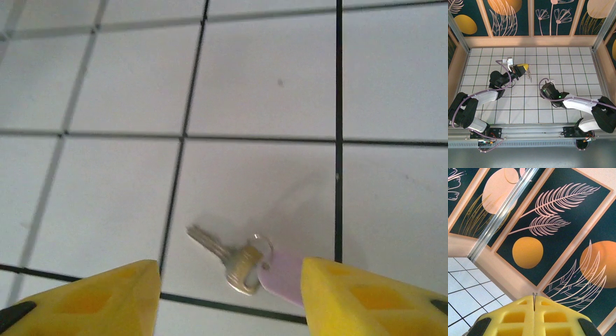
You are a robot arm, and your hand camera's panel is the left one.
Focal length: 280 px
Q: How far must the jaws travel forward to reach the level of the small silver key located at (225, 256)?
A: 52 millimeters
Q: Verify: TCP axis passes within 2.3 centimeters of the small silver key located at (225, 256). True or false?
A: False
